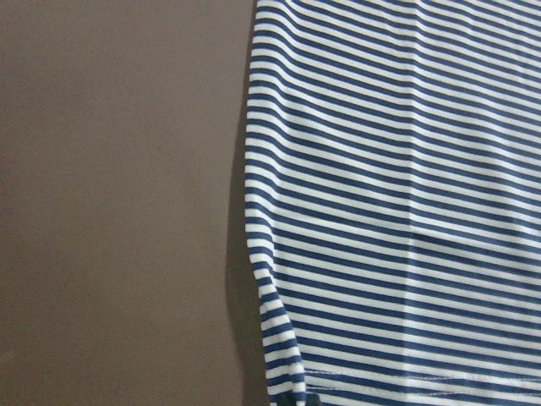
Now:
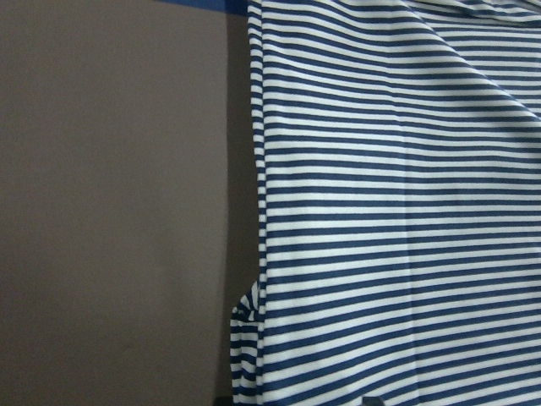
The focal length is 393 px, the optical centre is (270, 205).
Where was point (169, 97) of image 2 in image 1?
out of view
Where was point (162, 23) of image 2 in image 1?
out of view
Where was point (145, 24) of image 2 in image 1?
out of view
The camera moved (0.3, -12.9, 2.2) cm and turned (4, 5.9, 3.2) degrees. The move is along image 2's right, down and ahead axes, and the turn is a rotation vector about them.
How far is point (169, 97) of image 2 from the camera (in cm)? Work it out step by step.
Same point in image 1: out of view, so can't triangulate
Depth ≈ 19.4 cm
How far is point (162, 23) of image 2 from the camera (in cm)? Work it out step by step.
Same point in image 1: out of view, so can't triangulate
Depth ≈ 20.1 cm
